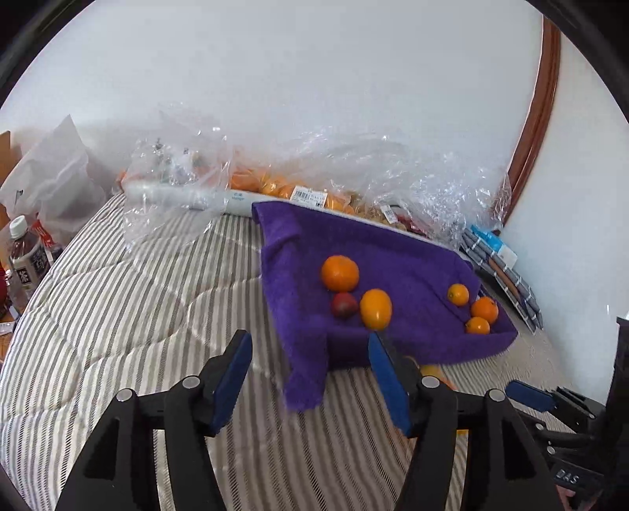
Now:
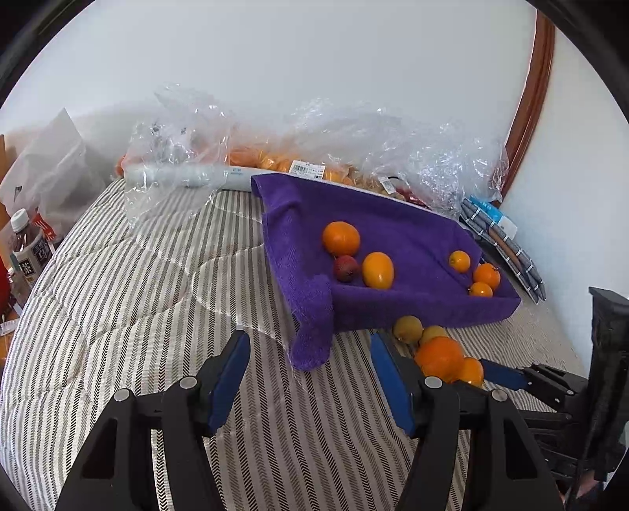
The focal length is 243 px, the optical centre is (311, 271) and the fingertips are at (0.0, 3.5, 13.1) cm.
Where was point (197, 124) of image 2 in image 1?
[199, 146]
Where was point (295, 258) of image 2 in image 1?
[291, 294]
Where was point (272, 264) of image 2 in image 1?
[269, 299]
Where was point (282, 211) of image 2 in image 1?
[281, 243]
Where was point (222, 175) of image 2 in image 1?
[222, 202]
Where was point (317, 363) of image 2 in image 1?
[310, 402]
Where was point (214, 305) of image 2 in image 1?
[210, 339]
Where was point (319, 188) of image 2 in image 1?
[320, 219]
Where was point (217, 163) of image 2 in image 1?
[219, 188]
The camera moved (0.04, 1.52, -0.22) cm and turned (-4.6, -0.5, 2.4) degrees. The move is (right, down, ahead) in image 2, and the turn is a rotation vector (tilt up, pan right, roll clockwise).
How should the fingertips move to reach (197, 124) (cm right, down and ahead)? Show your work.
Same point in image 1: (199, 146)
Lens distortion: too large to triangulate
Depth ≈ 22.8 cm
Right of the camera ≈ -13.7 cm
Down from the camera ≈ -17.7 cm
Offset = (right, down, depth) - fingertips = (-13.7, -17.7, 22.8) - (0.0, 3.5, 13.1) = (-13.7, -21.2, 9.7) cm
Would closing now pinch that exact spot? no
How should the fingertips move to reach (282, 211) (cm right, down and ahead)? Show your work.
Same point in image 1: (281, 243)
Lens distortion: too large to triangulate
Depth ≈ 22.4 cm
Right of the camera ≈ -2.8 cm
Down from the camera ≈ -5.7 cm
Offset = (right, down, depth) - fingertips = (-2.8, -5.7, 22.4) - (0.0, 3.5, 13.1) = (-2.8, -9.2, 9.3) cm
Would closing now pinch that exact spot? no
